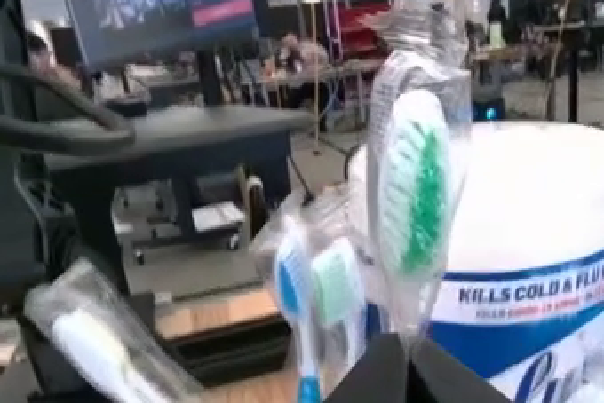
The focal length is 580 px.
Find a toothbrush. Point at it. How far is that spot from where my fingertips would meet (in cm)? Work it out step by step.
Where the fingertips would meet: at (402, 357), depth ~ 10.9 cm
Toothbrush: at (338, 281), depth ~ 19.7 cm
Ahead = object depth - fingertip depth = 19.7 - 10.9 = 8.8 cm
Right of the fingertips ~ -1.3 cm
Down from the fingertips ~ -1.1 cm
Distance = sqrt(ahead**2 + right**2 + down**2) = sqrt(8.8**2 + (-1.3)**2 + (-1.1)**2) = 9.0 cm
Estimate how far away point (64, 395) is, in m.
0.446
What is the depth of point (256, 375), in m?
0.489
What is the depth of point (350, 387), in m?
0.080
